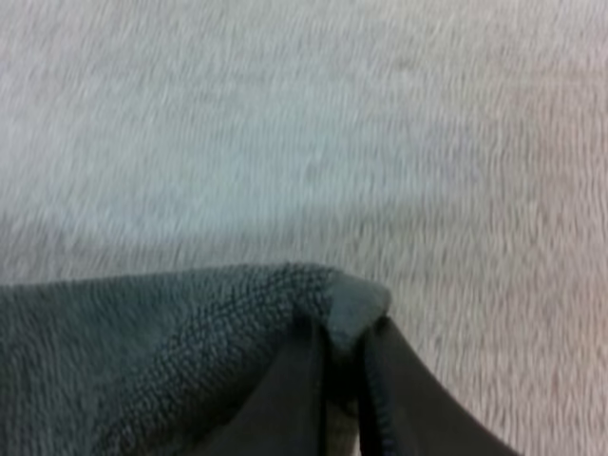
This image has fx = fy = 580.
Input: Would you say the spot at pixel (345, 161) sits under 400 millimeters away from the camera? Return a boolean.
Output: True
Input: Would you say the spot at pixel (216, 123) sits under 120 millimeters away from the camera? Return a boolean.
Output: False
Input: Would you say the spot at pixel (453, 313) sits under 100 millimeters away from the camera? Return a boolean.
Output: False
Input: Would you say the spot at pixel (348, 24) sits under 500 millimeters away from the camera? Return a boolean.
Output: True
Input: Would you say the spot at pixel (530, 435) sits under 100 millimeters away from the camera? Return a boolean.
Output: False
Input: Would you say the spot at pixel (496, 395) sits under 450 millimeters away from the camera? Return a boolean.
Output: True
